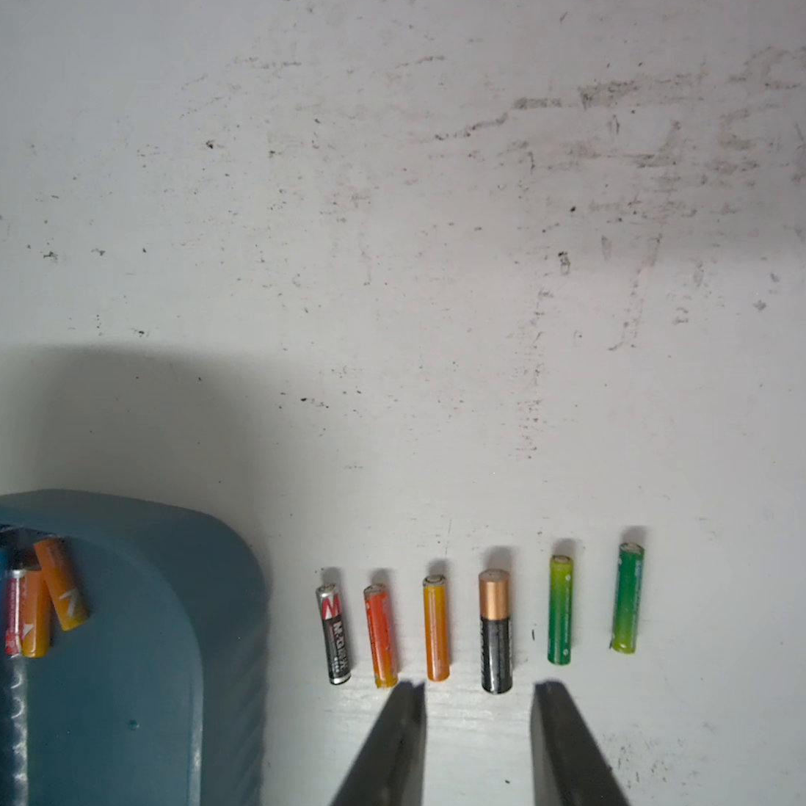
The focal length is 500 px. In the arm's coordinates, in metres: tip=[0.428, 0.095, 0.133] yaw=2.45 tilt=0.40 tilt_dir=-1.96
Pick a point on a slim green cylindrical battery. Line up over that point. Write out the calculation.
Slim green cylindrical battery: at (561, 567)
Going straight down, the gripper lands at: (501, 527)
Error right in the picture ≈ 0.026 m
Error up in the picture ≈ -0.012 m
Picture right, in the arm's axes = (cos(yaw), sin(yaw)) = (cos(2.45), sin(2.45)) = (-0.770, 0.638)
Picture up, in the arm's axes = (-sin(yaw), cos(yaw)) = (-0.638, -0.770)
Move = error right · picture right + error up · picture up = 0.026 · (-0.770, 0.638) + (-0.012) · (-0.638, -0.770) = (-0.012, 0.026) m
Target = tip + move = (0.428, 0.095) + (-0.012, 0.026) = (0.416, 0.121) m
Length of the move = √((-0.012)² + 0.026²) = 0.029 m
Lined up before moving (within 0.02 m)? 0.029 ≥ 0.02, so no
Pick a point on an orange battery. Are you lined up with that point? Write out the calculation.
Orange battery: at (433, 588)
Going straight down, the gripper lands at: (501, 527)
Error right in the picture ≈ -0.029 m
Error up in the picture ≈ -0.024 m
Picture right, in the arm's axes = (cos(yaw), sin(yaw)) = (cos(2.45), sin(2.45)) = (-0.770, 0.638)
Picture up, in the arm's axes = (-sin(yaw), cos(yaw)) = (-0.638, -0.770)
Move = error right · picture right + error up · picture up = -0.029 · (-0.770, 0.638) + (-0.024) · (-0.638, -0.770) = (0.038, 0.000) m
Target = tip + move = (0.428, 0.095) + (0.038, 0.000) = (0.466, 0.095) m
Length of the move = √(0.038² + 0.000²) = 0.038 m
Lined up (within 0.02 m)? 0.038 ≥ 0.02, so no
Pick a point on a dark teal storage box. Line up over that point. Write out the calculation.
Dark teal storage box: at (139, 701)
Going straight down, the gripper lands at: (501, 527)
Error right in the picture ≈ -0.182 m
Error up in the picture ≈ -0.091 m
Picture right, in the arm's axes = (cos(yaw), sin(yaw)) = (cos(2.45), sin(2.45)) = (-0.770, 0.638)
Picture up, in the arm's axes = (-sin(yaw), cos(yaw)) = (-0.638, -0.770)
Move = error right · picture right + error up · picture up = -0.182 · (-0.770, 0.638) + (-0.091) · (-0.638, -0.770) = (0.198, -0.046) m
Target = tip + move = (0.428, 0.095) + (0.198, -0.046) = (0.626, 0.049) m
Length of the move = √(0.198² + (-0.046)²) = 0.203 m
Lined up before moving (within 0.02 m)? 0.203 ≥ 0.02, so no
